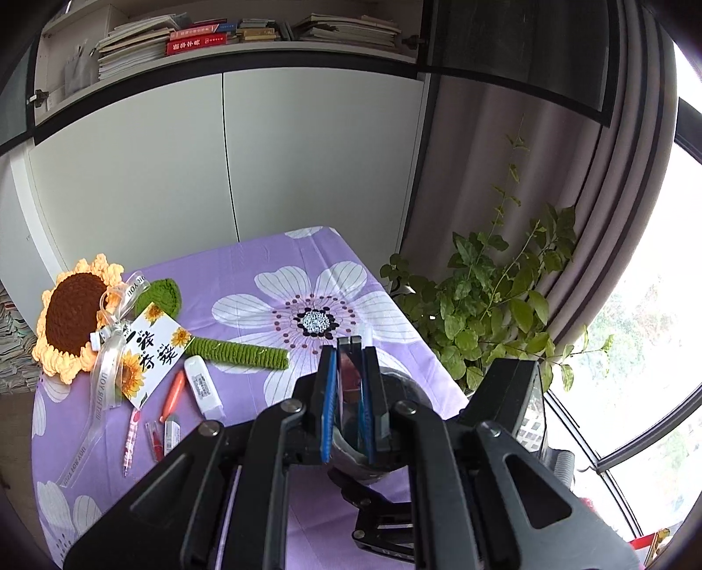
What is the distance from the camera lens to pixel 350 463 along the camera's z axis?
5.33 inches

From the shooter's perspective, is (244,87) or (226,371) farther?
(244,87)

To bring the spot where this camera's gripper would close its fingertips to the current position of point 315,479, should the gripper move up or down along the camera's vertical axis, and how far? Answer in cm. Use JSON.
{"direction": "down", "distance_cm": 13.1}

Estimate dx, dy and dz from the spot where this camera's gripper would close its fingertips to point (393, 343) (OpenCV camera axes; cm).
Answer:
(4.8, 3.1, 17.7)

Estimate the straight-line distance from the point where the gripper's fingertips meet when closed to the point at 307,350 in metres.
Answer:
0.172

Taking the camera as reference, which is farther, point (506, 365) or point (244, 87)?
point (244, 87)

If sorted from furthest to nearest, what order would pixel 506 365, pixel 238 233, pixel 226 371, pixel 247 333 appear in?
pixel 238 233 → pixel 247 333 → pixel 226 371 → pixel 506 365

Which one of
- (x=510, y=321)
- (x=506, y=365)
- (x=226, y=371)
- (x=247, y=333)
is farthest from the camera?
(x=510, y=321)

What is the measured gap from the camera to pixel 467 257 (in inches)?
18.34

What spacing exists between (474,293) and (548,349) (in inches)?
9.24

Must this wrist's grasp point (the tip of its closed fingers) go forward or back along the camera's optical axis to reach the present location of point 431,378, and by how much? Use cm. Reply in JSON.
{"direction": "forward", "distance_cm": 14.4}

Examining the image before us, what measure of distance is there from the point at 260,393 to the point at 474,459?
231mm

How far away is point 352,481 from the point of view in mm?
158

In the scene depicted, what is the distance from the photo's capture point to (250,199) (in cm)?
58.7

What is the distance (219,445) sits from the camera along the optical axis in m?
0.060

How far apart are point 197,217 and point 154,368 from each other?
1.443 ft

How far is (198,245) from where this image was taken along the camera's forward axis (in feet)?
1.928

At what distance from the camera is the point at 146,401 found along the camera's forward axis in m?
0.208

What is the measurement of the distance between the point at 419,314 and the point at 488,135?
486 millimetres

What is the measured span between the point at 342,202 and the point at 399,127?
26.7 centimetres

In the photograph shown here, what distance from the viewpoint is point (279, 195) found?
24.39 inches

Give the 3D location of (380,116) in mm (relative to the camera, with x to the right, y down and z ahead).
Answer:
(72, -436, 588)

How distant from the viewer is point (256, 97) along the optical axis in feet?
1.420

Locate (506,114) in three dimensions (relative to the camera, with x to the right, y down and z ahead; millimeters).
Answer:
(364, -409, 464)

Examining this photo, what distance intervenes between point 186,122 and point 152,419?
1.728ft

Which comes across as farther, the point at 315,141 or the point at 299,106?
the point at 315,141

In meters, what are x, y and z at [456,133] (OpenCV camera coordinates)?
(0.293, -0.431, 0.627)
